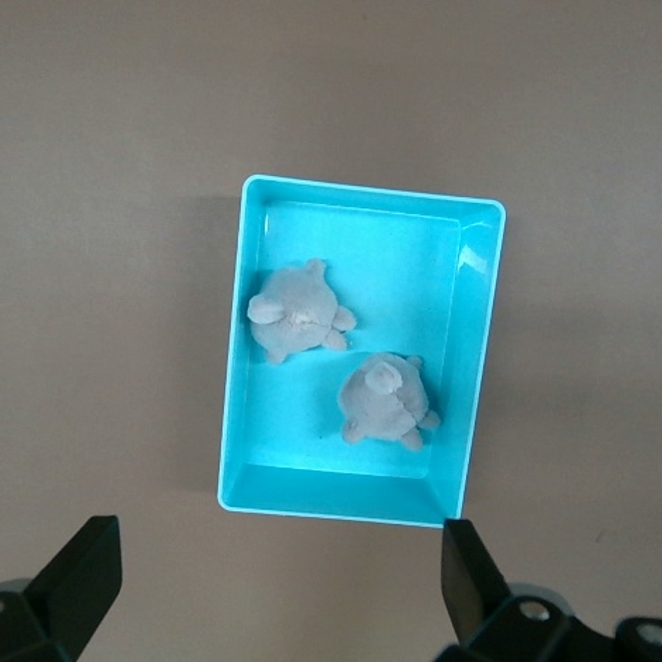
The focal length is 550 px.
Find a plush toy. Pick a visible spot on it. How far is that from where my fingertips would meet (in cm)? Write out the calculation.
Where the fingertips would meet: at (281, 550), depth: about 16.4 cm
Plush toy: at (297, 316), depth: about 53.7 cm
Forward = object depth - fingertip depth = 53.7 - 16.4 = 37.3 cm
Right of the fingertips: about -0.7 cm
Down from the fingertips: about -9.0 cm
Distance = sqrt(forward^2 + right^2 + down^2) = sqrt(37.3^2 + (-0.7)^2 + (-9.0)^2) = 38.4 cm
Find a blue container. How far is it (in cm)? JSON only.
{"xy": [410, 257], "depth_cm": 60.7}
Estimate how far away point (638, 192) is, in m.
0.603
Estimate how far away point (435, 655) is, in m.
0.680
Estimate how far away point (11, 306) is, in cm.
59.9
